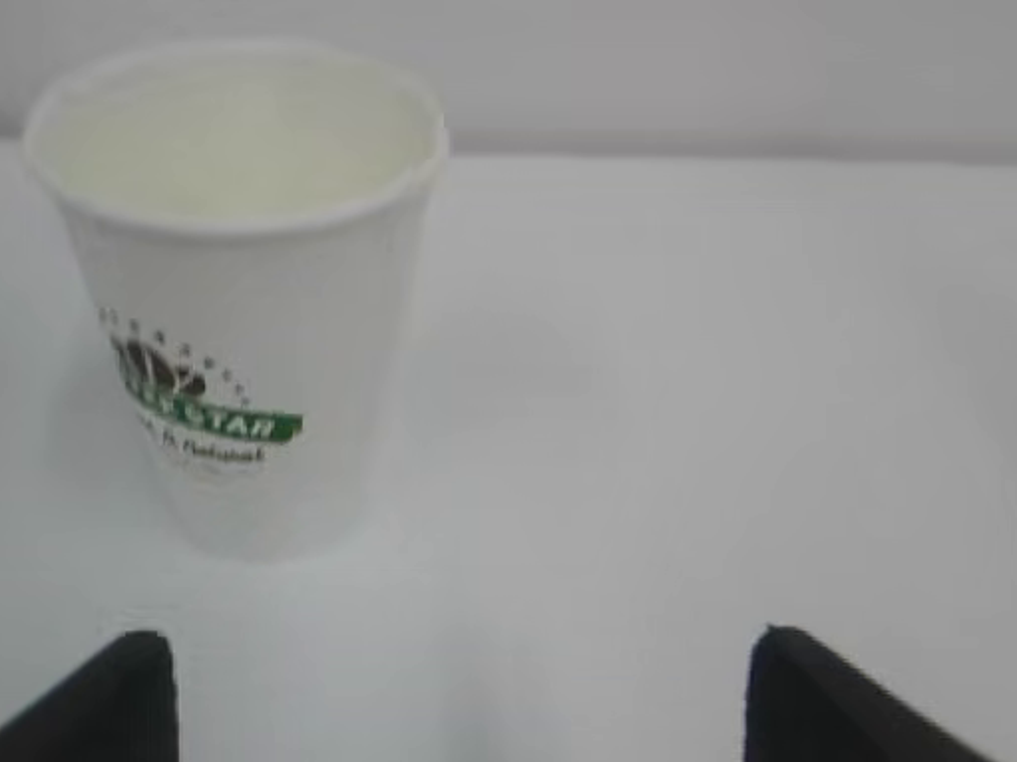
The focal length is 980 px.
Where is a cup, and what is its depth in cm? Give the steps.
Location: (237, 188)
Endpoints: (196, 44), (369, 465)
Apparent size = sqrt((369 - 196)^2 + (465 - 44)^2) = 455 px
Real size ≈ 11.1 cm
Depth = focal length * real size / apparent size = 980 * 11.1 / 455 = 23.9 cm
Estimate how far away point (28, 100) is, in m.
0.439
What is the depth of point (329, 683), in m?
0.234
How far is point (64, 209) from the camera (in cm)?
18.9
